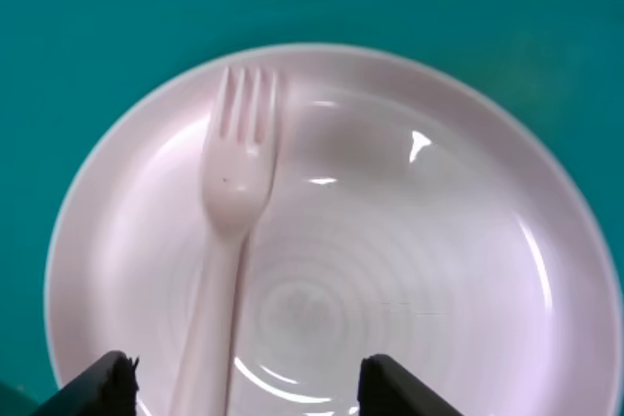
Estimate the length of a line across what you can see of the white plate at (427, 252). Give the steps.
Actual size ≈ 18.0 cm
Opposite edges: (49, 257), (608, 257)
Apparent size = 608 - 49 = 559 px
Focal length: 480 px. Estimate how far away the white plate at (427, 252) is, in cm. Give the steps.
Distance from the camera = focal length · actual size / apparent size = 480 · 18.0 / 559 = 15.5 cm
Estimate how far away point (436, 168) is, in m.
0.147
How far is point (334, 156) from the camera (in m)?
0.158
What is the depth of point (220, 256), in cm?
17.4
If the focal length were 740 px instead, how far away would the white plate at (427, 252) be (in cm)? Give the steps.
Distance from the camera = focal length · actual size / apparent size = 740 · 18.0 / 559 = 23.8 cm
